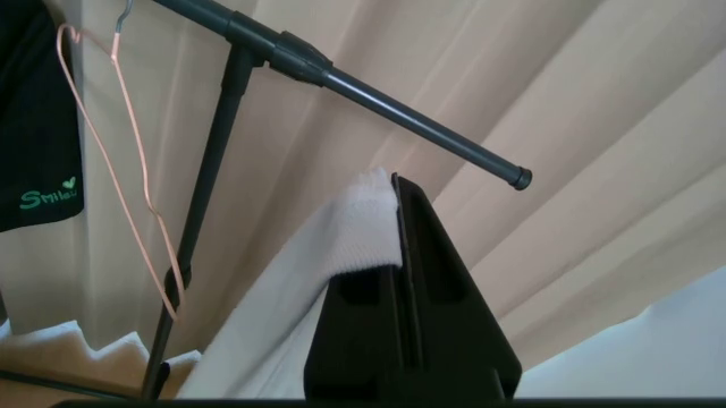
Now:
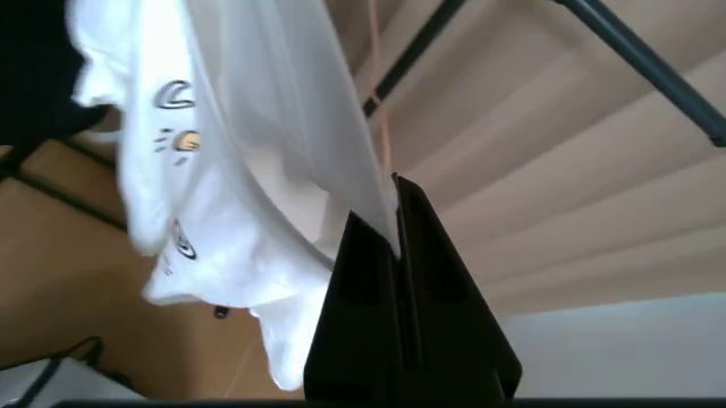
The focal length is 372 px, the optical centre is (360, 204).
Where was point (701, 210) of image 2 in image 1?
[575, 255]
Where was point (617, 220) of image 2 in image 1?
[513, 282]
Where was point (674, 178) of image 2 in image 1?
[541, 231]
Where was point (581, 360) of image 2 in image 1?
out of view
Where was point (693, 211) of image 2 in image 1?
[570, 257]
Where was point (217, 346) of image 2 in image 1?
out of view
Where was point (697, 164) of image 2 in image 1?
[552, 214]
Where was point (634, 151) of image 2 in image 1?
[498, 213]
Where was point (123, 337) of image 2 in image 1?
out of view
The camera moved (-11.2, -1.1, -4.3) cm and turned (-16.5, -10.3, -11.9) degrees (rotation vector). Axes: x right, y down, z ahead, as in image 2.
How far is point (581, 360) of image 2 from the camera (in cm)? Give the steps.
In image 1: out of view, so can't triangulate
Depth ≈ 110.7 cm
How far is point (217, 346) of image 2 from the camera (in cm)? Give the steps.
In image 1: out of view, so can't triangulate
Depth ≈ 116.5 cm
